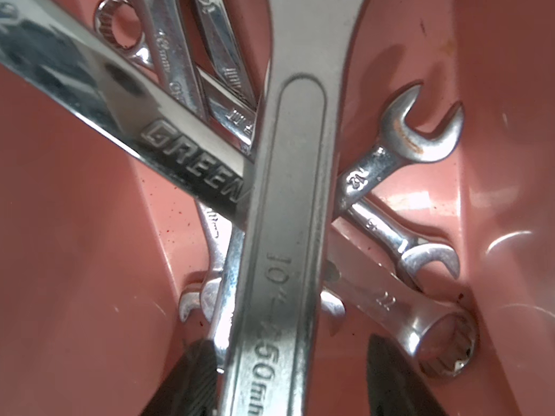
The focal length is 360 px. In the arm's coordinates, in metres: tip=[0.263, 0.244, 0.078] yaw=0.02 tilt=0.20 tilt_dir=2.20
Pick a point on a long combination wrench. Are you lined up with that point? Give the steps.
Long combination wrench: at (9, 24)
Where the gripper would land: (317, 236)
Gap right in the picture ≈ -0.060 m
Gap up in the picture ≈ 0.078 m
Picture right, in the arm's axes = (cos(yaw), sin(yaw)) = (cos(0.02), sin(0.02)) = (1.000, 0.020)
Picture up, in the arm's axes = (-sin(yaw), cos(yaw)) = (-0.020, 1.000)
Move = gap right × picture right + gap up × picture up = -0.060 × (1.000, 0.020) + 0.078 × (-0.020, 1.000) = (-0.062, 0.077) m
Goal = tip + move = (0.263, 0.244) + (-0.062, 0.077) = (0.201, 0.321) m
Length of the move = √((-0.062)² + 0.077²) = 0.099 m
Lined up (within 0.02 m)? 0.099 ≥ 0.02, so no
